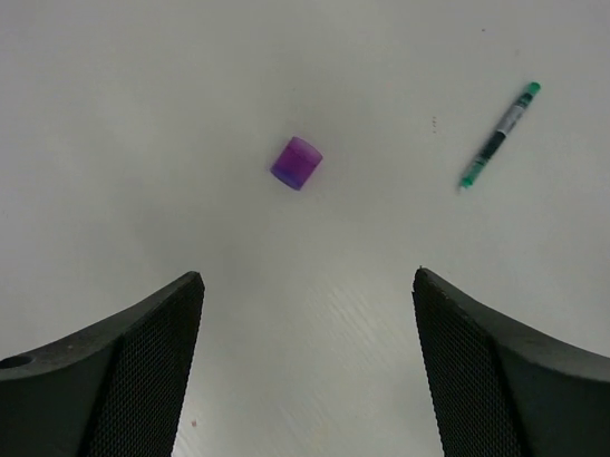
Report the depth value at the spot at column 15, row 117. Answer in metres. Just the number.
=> 0.295
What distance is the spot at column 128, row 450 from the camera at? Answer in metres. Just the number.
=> 0.091
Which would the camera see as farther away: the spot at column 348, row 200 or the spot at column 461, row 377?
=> spot at column 348, row 200
